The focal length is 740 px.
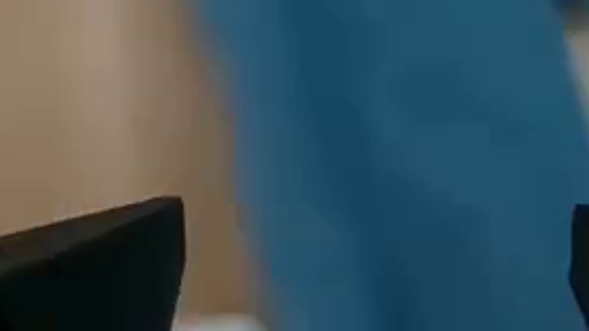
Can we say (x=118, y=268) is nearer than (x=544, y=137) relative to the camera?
Yes

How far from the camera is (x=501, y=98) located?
138mm

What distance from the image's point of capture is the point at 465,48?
13.7 centimetres

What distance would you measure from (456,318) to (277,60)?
0.190 ft

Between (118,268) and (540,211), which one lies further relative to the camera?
(540,211)

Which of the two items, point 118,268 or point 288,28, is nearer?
point 118,268

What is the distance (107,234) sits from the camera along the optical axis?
86 mm

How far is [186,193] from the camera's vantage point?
0.143m

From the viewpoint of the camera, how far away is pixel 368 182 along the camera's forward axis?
0.135m

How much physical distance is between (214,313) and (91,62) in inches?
2.13

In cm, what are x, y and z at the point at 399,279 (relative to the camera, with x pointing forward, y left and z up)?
(13.7, -1.9, -2.1)

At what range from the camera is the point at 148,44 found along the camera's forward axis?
0.471 ft

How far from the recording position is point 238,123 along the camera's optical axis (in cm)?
14.4

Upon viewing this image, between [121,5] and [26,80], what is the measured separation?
0.023 meters

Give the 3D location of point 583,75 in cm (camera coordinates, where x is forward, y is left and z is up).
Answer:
(14.9, -6.0, 1.8)

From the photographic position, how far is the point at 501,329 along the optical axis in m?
0.138

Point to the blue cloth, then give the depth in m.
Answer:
(402, 128), 0.135 m

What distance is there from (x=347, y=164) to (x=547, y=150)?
3.9 cm
